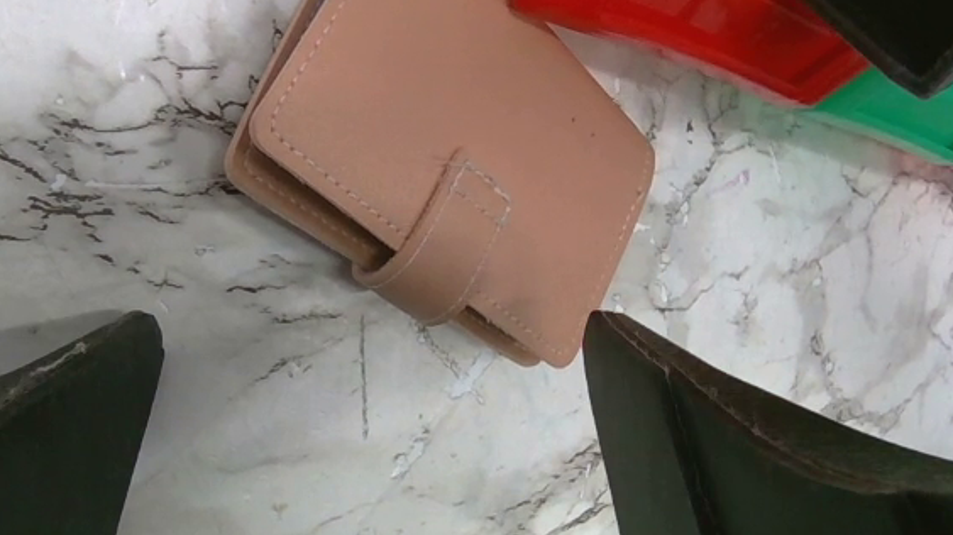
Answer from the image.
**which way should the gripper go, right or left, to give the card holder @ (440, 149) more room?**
Left.

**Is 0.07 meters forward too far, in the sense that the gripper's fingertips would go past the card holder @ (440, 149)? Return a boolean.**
True

